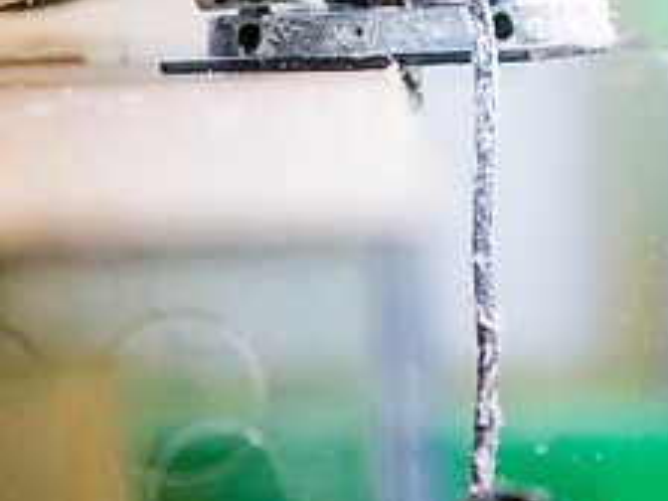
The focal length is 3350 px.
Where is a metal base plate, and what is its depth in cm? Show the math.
Location: (401, 34)
Opposite edges: (162, 64), (609, 22)
Apparent span = sqrt((609 - 162)^2 + (64 - 22)^2) = 449 px
Physical span ≈ 19.3 cm
Distance = focal length * physical span / apparent span = 3350 * 19.3 / 449 = 144.0 cm
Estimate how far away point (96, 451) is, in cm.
111.6
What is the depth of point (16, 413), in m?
1.110
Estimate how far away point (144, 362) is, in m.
1.120
